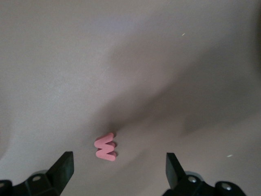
**Question:** How far does the worktop located at column 130, row 61 sit from the surface at column 85, row 153? (Unit: inches) Just the number.
**Answer:** 5.2

**Question:** How far does the surface at column 110, row 92 sit from the surface at column 171, row 166? (Unit: inches) Just the number.
**Answer:** 4.1

**Question:** How far does the surface at column 14, row 18 sit from the surface at column 194, row 130? (Unit: inches) Just the number.
**Answer:** 9.5

